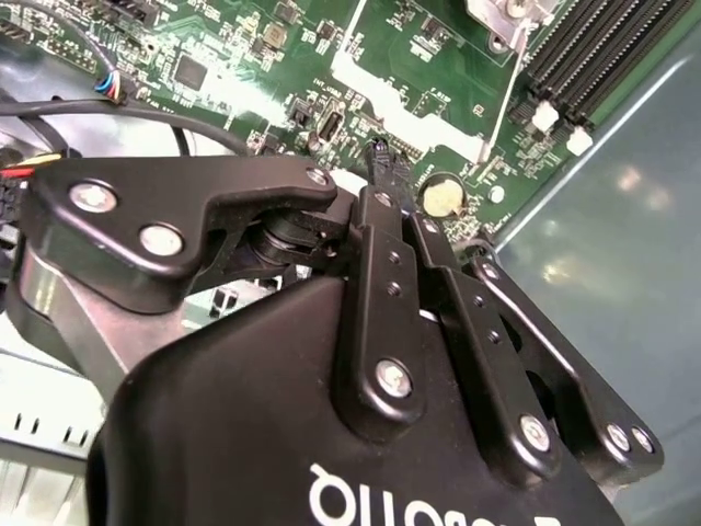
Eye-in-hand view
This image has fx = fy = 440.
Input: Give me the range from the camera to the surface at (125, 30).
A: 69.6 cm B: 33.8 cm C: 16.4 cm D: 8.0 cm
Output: C
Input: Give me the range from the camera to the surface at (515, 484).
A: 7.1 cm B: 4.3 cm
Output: A
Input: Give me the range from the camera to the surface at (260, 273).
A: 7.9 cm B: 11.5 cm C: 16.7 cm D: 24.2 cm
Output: B
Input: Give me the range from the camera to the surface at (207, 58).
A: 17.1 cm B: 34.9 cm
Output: A
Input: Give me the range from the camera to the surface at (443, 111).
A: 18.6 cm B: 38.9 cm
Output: A
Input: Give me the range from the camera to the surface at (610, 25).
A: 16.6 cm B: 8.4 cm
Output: A
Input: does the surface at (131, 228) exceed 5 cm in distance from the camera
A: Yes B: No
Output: A
